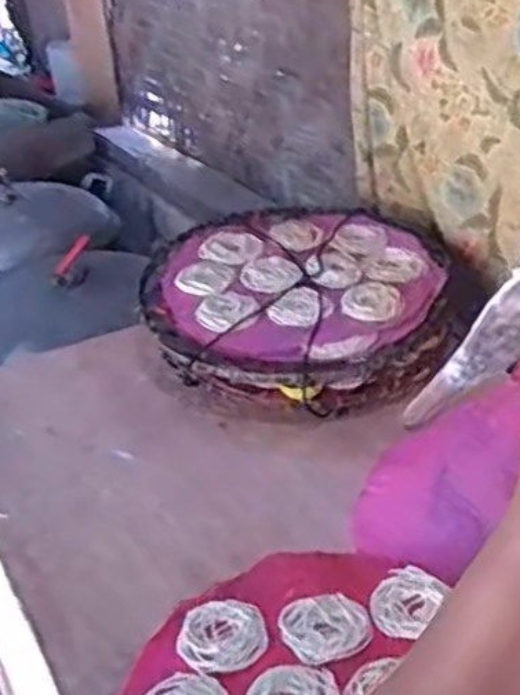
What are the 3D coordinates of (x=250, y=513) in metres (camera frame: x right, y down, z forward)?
(-0.010, 0.177, 0.951)

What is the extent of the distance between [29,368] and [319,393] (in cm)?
44.8

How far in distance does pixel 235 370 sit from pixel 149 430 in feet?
0.48

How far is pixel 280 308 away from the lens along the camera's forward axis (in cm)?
112.5

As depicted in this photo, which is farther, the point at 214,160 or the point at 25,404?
the point at 214,160

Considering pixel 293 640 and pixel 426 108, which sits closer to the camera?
pixel 293 640

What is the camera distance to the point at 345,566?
0.88 metres

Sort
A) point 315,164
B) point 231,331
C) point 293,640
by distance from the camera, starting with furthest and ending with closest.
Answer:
point 315,164 > point 231,331 > point 293,640

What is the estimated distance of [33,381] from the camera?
1231mm

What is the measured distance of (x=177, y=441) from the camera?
1090 mm

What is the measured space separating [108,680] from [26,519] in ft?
0.82

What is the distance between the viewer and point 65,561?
93.9cm

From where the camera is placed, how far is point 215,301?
116.4 cm

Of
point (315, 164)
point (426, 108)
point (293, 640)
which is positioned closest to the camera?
point (293, 640)

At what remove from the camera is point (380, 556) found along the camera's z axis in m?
0.90

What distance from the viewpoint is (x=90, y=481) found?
40.69 inches

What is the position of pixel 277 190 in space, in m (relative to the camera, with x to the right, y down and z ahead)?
(0.041, -0.353, 1.976)

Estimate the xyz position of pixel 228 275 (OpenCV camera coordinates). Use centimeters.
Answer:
(-4.3, -10.1, 121.9)

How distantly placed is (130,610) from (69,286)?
1037 millimetres

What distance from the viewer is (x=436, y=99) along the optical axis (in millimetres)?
1242

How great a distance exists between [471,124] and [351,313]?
1.074 ft

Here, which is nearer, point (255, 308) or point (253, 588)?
point (253, 588)

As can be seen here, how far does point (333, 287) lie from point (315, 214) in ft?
0.71
